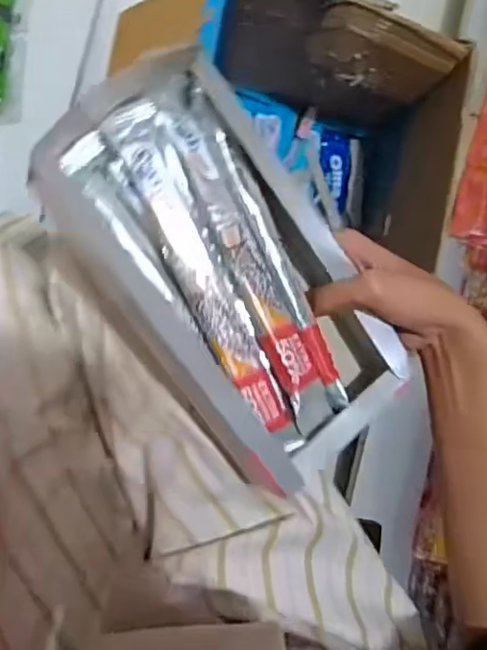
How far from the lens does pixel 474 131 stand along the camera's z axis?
87.5 centimetres

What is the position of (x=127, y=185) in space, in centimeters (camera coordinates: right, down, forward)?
(-6.8, -8.2, 36.0)

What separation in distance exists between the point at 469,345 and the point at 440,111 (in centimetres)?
38.3

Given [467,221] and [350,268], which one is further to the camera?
[467,221]

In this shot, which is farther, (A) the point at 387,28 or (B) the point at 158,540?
(A) the point at 387,28

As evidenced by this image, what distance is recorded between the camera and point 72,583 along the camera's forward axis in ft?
1.425

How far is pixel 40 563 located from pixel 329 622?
7.96 inches

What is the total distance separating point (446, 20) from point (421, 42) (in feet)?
1.371

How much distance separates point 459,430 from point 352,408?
0.249 ft

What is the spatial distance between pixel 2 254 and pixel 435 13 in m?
0.856

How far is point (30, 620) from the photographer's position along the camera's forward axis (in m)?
0.417

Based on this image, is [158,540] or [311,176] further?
[311,176]

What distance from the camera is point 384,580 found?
0.464 meters

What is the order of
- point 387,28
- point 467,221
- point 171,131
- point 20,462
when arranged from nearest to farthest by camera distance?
1. point 171,131
2. point 20,462
3. point 387,28
4. point 467,221

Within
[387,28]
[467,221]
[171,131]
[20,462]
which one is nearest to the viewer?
[171,131]

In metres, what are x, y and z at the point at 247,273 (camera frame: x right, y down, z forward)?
(0.002, -0.031, 0.373)

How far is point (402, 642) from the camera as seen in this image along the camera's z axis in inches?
17.59

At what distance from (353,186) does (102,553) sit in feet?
2.127

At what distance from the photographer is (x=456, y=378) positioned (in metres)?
0.405

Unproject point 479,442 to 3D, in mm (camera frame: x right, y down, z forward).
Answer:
(151, 75, 408)

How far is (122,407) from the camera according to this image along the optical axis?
44.7 cm

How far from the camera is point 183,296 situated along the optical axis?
36.6cm

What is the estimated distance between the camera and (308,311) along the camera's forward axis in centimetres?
38.9
